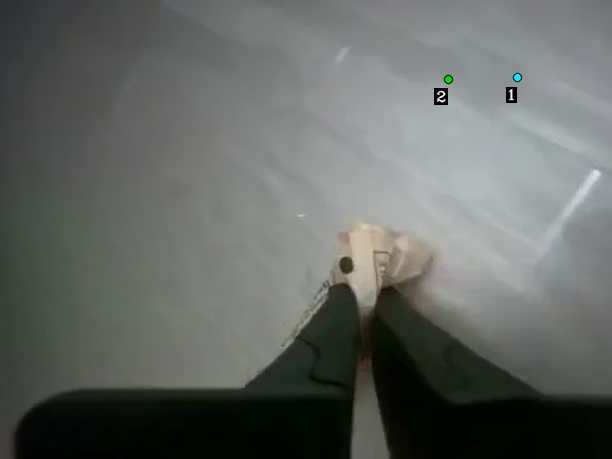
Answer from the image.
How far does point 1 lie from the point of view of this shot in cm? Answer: roughly 10 cm
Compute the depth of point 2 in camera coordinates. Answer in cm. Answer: roughly 11 cm
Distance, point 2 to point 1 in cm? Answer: roughly 2 cm
